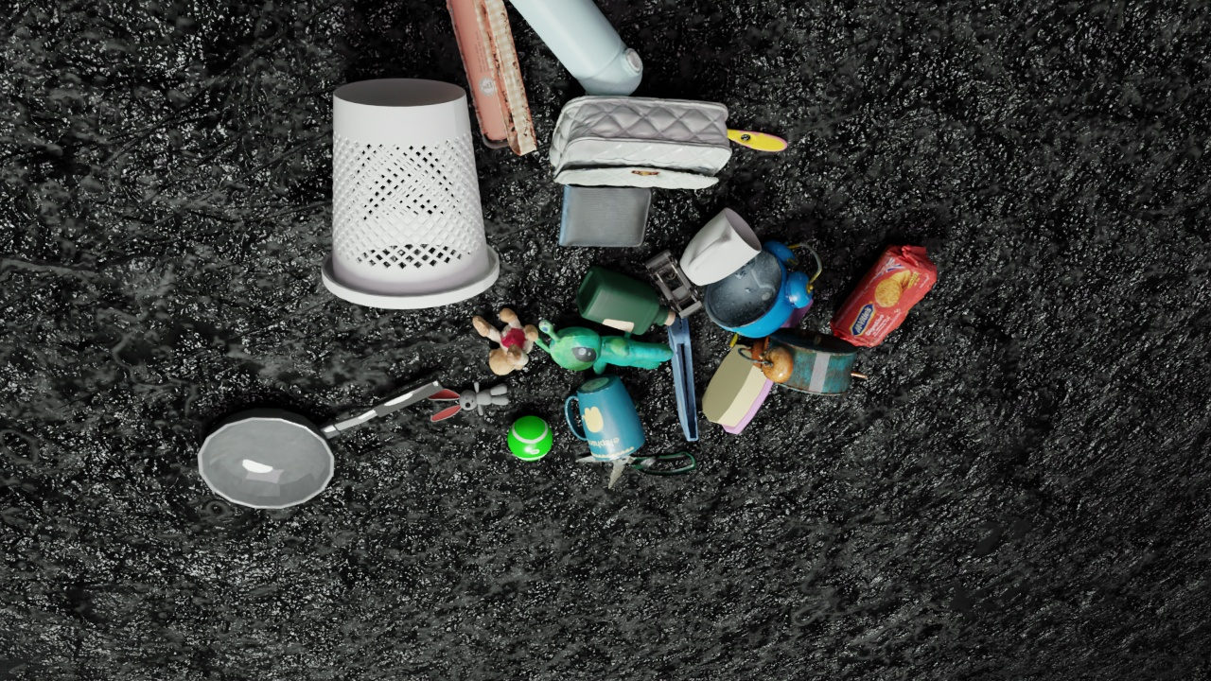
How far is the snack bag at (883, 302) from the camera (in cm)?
121.6
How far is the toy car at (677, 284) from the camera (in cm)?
115.1
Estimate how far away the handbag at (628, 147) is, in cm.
98.7
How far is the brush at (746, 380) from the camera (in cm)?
124.6
